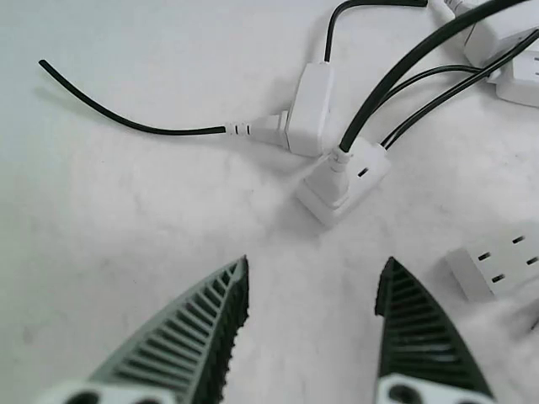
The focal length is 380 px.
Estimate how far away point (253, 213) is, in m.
0.219
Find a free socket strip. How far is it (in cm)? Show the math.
Position in the image: (493, 265)
Edge pixels: (488, 236), (514, 288)
Size in the image = sqrt((514 - 488)**2 + (288 - 236)**2) = 58 px
Real size ~ 2.8 cm
Depth = focal length * real size / size in the image = 380 * 2.8 / 58 = 18.3 cm
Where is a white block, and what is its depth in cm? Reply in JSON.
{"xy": [311, 110], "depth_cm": 21.3}
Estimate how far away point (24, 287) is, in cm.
20.5
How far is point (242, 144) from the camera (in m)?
0.237
